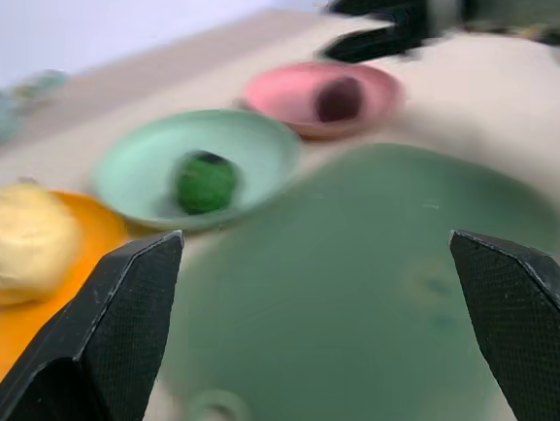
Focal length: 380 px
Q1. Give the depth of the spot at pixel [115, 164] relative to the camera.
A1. The spot at pixel [115, 164] sits about 37.5 centimetres away.

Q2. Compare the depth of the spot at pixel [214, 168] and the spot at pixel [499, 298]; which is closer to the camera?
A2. It looks like the spot at pixel [499, 298] is nearer.

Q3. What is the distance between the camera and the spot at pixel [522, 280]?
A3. Roughly 7.2 centimetres from the viewpoint.

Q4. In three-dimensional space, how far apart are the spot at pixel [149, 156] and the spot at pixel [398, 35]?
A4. It's about 26.7 centimetres.

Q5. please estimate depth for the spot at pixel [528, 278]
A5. Close to 7.0 centimetres.

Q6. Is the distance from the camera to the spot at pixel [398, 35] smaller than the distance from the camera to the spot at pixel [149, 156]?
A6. Yes.

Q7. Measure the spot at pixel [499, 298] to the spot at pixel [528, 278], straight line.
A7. approx 1.1 centimetres

